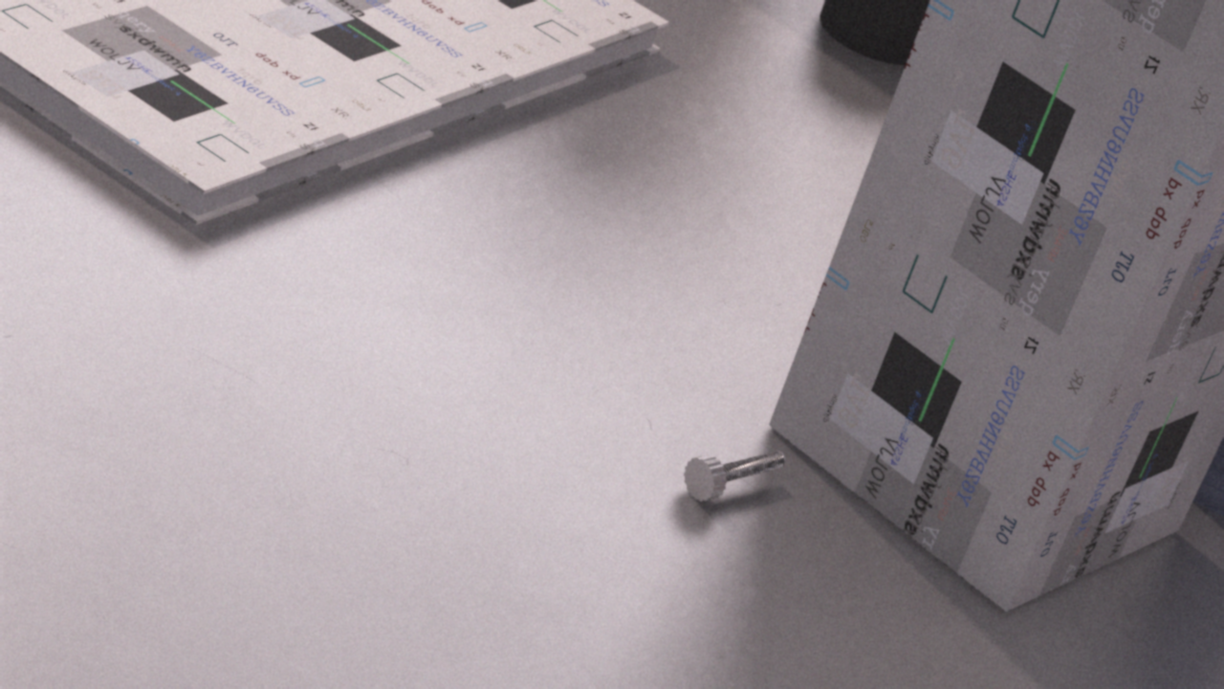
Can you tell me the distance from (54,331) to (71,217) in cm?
4.6

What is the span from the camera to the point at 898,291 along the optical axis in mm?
643

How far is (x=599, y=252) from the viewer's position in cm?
72.2

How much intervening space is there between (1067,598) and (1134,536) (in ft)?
0.090

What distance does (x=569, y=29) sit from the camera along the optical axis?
79.7cm

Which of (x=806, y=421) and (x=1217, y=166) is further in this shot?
(x=806, y=421)

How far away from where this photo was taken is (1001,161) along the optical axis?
0.618 metres

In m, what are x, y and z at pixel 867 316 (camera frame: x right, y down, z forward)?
(0.055, -0.006, 0.651)

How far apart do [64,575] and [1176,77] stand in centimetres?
23.4

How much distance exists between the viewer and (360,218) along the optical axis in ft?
2.308

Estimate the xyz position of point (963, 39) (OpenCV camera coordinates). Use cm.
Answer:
(7.2, -6.3, 61.8)

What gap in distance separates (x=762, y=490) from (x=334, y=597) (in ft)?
0.379

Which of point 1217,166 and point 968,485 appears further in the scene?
point 968,485

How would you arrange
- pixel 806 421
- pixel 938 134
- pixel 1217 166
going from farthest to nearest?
pixel 806 421 > pixel 938 134 > pixel 1217 166

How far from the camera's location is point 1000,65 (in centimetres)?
61.3

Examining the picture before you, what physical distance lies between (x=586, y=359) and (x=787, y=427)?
1.89 inches

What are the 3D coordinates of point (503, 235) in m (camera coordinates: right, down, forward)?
(-0.026, -0.026, 0.716)

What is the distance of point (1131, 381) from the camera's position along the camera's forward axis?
61.9 centimetres

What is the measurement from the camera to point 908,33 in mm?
854

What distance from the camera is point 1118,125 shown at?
59.6cm

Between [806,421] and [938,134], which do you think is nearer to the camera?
[938,134]

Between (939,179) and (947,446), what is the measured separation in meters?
0.058

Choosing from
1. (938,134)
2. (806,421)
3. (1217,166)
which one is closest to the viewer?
(1217,166)
